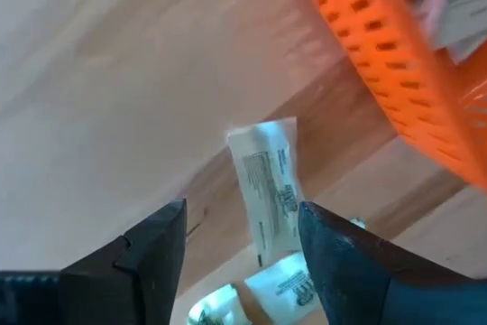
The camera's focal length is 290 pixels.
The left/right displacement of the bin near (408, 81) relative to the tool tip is 2 in to the right.
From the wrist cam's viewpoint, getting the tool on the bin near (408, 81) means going up.
